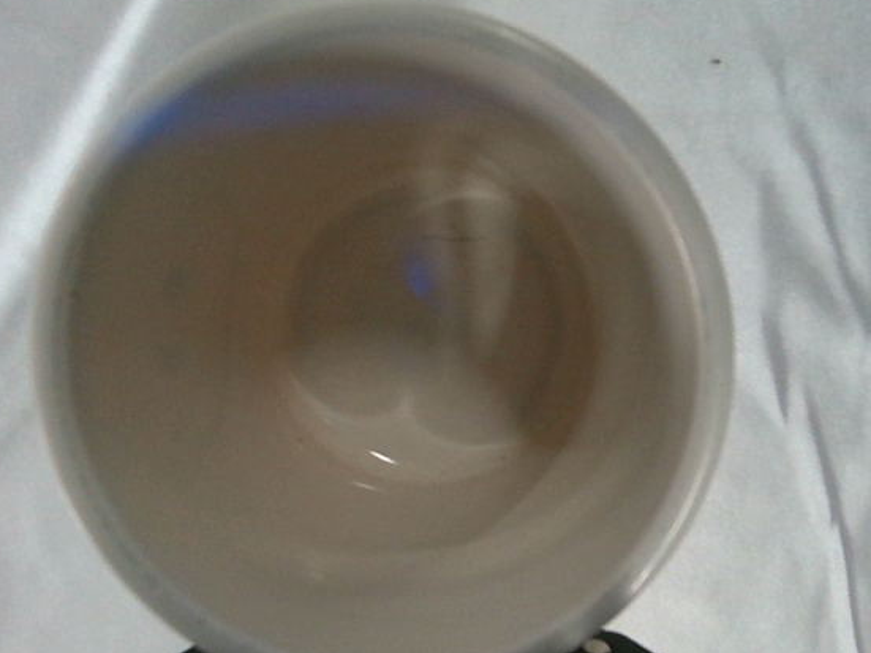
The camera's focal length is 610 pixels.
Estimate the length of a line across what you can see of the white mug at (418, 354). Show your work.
Real span ≈ 22.4 cm
Opposite edges: (37, 354), (731, 354)
Apparent span = 731 − 37 = 694 px
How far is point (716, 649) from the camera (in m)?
0.233
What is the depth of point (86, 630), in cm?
22.4
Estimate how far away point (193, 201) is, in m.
0.109
